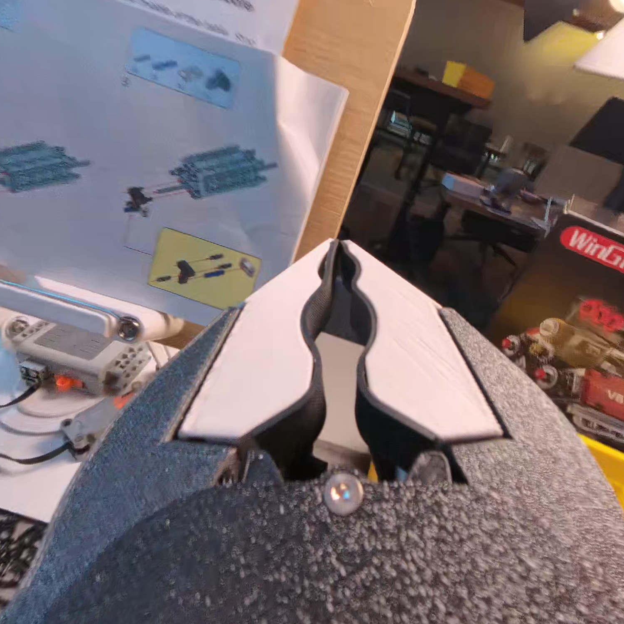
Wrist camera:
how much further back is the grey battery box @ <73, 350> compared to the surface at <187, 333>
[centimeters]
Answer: ~10.4 cm
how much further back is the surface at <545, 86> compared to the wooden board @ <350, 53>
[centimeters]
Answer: ~248.6 cm
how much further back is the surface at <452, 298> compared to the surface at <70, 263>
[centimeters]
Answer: ~179.8 cm
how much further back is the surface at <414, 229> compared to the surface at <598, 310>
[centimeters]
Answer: ~145.2 cm
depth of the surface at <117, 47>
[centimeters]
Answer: ~14.6 cm
